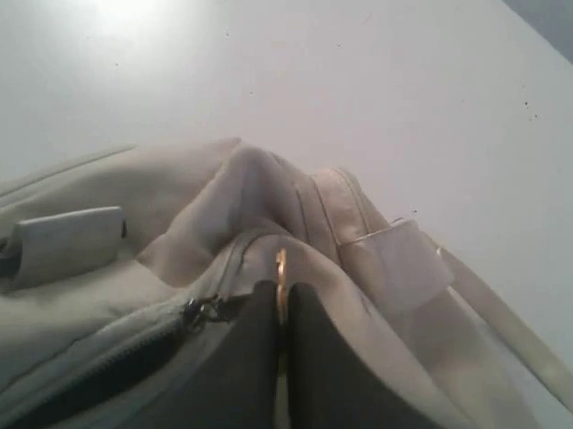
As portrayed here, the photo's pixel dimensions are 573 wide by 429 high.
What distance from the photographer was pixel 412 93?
420mm

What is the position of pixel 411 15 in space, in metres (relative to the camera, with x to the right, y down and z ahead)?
(0.133, -0.213, 0.476)

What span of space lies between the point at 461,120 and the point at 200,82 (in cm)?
24.7

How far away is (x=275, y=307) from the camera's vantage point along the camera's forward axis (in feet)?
0.336

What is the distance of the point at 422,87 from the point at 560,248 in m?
0.185

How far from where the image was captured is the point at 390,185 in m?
0.371

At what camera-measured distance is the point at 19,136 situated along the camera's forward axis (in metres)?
0.412

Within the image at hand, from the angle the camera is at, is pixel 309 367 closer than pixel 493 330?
Yes

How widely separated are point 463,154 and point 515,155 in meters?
0.042

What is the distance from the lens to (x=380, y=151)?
38.9 centimetres

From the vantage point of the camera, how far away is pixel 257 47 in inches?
18.10

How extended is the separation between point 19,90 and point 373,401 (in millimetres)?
485

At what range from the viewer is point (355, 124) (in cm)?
40.5

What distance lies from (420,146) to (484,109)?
0.245 ft

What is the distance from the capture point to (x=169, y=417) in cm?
6.2

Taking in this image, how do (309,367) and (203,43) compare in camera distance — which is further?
(203,43)

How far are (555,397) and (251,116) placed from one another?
0.314 m

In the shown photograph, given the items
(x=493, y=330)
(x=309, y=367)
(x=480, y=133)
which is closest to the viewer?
(x=309, y=367)

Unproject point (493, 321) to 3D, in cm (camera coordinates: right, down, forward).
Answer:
(14.1, 7.3, 31.3)

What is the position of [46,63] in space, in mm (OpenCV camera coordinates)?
(-246, -155, 458)

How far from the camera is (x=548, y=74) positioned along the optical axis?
0.426 meters

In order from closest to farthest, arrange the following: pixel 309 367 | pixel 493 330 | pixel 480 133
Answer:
pixel 309 367 < pixel 493 330 < pixel 480 133

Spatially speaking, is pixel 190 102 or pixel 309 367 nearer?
pixel 309 367
